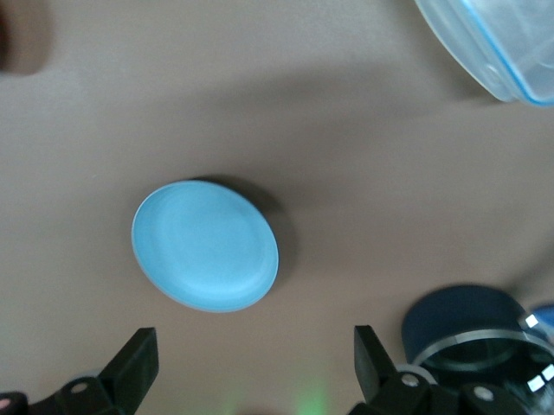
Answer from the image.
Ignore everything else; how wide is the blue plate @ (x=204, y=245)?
around 20.2 centimeters
